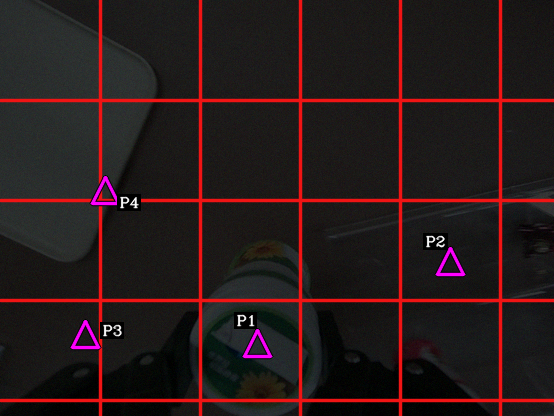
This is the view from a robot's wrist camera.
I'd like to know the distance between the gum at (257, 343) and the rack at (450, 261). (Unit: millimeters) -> about 368 millimeters
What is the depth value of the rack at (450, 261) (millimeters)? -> about 420 millimeters
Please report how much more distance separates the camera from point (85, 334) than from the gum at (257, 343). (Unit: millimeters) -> about 317 millimeters
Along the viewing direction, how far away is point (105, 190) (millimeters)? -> about 401 millimeters
